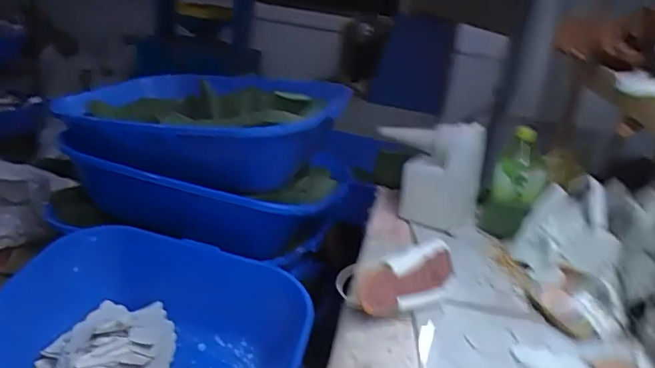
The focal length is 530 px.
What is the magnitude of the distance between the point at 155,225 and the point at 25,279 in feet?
0.86

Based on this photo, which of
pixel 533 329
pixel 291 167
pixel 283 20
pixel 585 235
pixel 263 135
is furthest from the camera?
pixel 283 20

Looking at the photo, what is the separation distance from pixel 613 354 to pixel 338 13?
7.705 feet

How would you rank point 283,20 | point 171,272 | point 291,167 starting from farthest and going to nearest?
point 283,20, point 291,167, point 171,272

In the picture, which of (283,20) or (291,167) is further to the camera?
(283,20)

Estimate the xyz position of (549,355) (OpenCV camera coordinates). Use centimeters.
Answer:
(27.7, 21.4, 65.8)

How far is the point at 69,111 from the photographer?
1069mm

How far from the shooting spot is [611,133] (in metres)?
1.07

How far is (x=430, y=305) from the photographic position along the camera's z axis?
2.376 feet

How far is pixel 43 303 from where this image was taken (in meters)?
1.02

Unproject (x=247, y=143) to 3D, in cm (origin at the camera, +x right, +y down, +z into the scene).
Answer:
(-14.6, -7.4, 95.9)

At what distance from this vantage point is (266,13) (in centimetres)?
281.0

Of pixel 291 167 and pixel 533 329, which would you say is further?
pixel 291 167

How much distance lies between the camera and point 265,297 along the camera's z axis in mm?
1010

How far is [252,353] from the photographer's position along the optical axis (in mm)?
1019

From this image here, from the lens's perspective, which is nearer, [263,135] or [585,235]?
[585,235]

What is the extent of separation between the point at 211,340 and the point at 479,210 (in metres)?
0.58

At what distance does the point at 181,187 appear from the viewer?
3.335ft

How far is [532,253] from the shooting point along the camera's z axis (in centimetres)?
87.1

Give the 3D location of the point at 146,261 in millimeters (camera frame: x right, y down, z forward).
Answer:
(-355, 152, 1036)

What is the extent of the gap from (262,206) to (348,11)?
1709mm

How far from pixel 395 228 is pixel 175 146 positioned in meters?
0.46

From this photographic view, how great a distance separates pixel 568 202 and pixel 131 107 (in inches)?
34.86
